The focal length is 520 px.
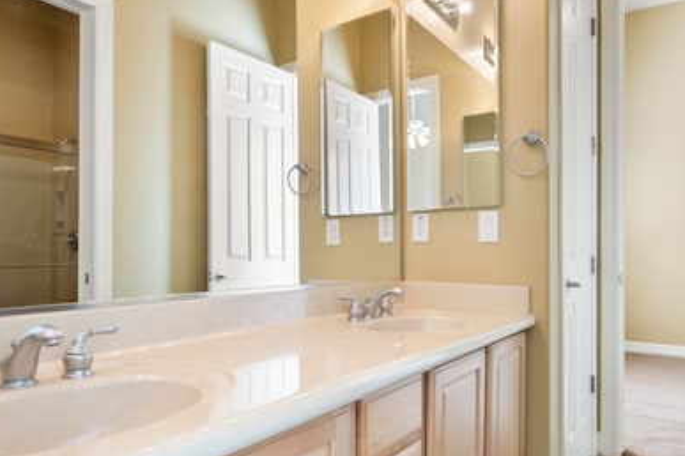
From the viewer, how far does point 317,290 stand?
1.82 meters

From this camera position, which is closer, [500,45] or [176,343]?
[176,343]

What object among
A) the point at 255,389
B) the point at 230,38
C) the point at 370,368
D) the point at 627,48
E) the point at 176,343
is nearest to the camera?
the point at 255,389

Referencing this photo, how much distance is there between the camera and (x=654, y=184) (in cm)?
481

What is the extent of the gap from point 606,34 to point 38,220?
8.56 feet

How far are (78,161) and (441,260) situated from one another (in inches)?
55.9

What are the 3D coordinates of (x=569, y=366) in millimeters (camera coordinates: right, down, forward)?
(927, 569, 2083)

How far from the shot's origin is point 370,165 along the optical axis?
218 centimetres

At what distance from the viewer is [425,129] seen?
2205 millimetres

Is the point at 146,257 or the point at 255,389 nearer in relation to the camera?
the point at 255,389

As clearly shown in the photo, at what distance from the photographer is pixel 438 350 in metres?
1.22

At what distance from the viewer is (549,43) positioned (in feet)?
6.27

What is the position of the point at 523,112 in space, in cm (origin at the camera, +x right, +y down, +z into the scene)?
(67, -43, 194)

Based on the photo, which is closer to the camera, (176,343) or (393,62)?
(176,343)

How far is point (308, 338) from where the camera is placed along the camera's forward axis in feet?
4.65

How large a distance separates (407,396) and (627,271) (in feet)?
14.8

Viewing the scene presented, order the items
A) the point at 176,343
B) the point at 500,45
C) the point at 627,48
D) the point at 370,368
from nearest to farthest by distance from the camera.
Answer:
1. the point at 370,368
2. the point at 176,343
3. the point at 500,45
4. the point at 627,48

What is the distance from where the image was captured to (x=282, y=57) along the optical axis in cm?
166

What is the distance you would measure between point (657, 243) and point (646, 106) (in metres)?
1.26

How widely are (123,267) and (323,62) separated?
3.58 ft

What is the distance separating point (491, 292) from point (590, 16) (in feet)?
4.87

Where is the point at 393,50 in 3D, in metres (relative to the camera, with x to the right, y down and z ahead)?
(0.22, -0.76, 2.28)

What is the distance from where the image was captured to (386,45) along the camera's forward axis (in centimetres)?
225
